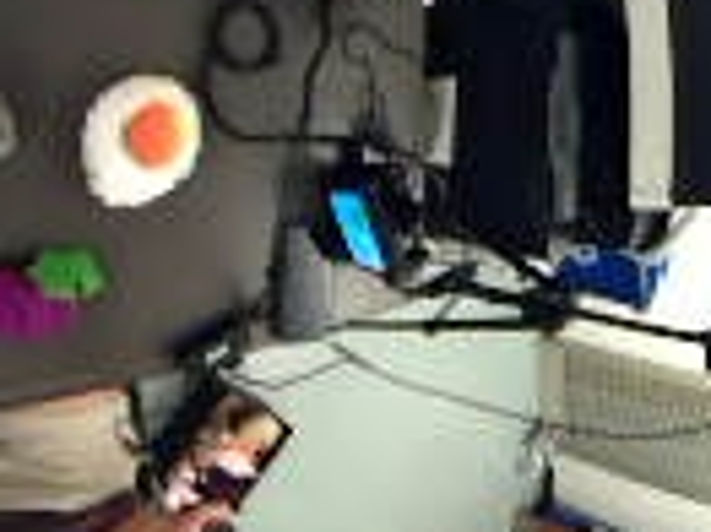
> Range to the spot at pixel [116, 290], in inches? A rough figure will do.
16
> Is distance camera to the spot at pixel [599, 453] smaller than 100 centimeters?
No
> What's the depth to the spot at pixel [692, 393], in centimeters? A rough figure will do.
189
